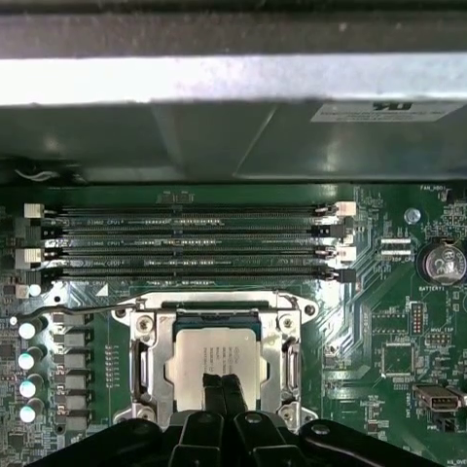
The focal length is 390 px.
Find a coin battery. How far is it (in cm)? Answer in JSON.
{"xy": [445, 262], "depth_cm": 18.7}
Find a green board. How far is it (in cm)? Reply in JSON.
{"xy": [384, 330], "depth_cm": 19.3}
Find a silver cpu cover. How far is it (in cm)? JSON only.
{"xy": [141, 362], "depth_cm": 18.8}
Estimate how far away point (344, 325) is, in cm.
19.3
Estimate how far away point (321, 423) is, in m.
0.110
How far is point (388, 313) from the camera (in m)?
0.193
